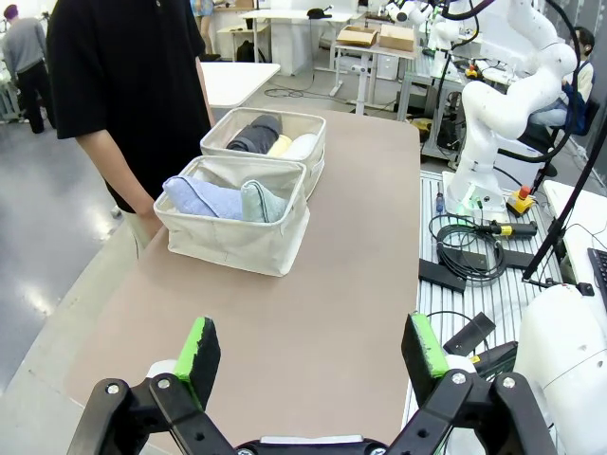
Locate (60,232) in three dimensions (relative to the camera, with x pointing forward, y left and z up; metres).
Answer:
(2.016, 1.716, -0.006)

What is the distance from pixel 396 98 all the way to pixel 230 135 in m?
3.33

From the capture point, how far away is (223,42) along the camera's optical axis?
4076 mm

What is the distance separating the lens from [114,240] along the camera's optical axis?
195.5 cm

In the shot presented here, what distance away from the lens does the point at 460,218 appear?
3.372 feet

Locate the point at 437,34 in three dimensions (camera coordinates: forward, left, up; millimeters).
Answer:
(2413, -1146, 1669)

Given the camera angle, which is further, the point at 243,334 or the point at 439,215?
the point at 439,215

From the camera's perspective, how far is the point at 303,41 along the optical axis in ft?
13.26

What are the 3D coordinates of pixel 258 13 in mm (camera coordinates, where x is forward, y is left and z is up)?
(3485, 518, 2589)

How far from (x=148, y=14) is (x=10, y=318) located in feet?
6.41

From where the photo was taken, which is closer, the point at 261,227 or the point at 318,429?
the point at 318,429

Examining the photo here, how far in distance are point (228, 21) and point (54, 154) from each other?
9.378 feet

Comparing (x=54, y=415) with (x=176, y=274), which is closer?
(x=176, y=274)

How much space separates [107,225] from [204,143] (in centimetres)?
166.4

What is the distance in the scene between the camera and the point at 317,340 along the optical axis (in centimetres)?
58.4

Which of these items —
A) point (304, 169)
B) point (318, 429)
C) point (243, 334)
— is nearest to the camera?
point (318, 429)

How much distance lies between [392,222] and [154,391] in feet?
2.50

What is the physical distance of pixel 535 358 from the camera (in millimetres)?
361

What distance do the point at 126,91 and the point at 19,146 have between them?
3.77 m

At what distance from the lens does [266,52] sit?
4084 millimetres

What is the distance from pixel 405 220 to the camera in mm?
811

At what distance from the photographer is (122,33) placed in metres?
0.58

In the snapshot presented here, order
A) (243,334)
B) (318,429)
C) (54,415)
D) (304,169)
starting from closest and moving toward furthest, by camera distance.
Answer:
(318,429) < (243,334) < (304,169) < (54,415)
